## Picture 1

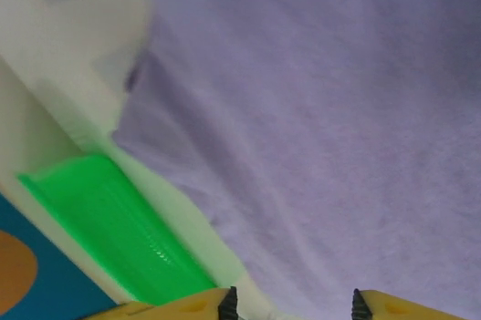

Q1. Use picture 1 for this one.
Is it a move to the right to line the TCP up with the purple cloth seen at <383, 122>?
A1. Yes

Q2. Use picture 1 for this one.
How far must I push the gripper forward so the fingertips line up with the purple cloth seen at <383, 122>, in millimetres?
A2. 73

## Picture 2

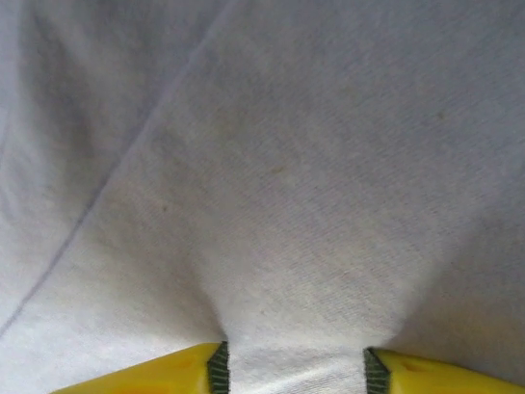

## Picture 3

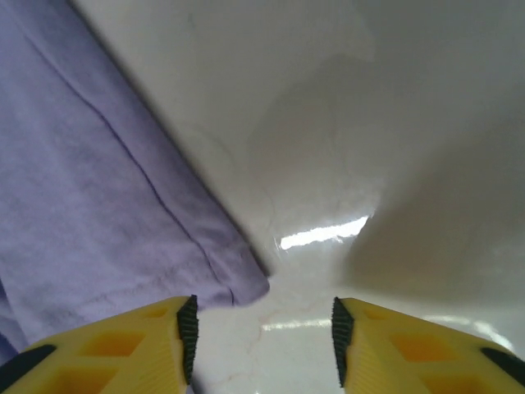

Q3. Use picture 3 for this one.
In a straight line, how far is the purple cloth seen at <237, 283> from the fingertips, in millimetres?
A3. 22

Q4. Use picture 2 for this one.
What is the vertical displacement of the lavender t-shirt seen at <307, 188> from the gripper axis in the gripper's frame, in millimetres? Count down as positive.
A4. -48

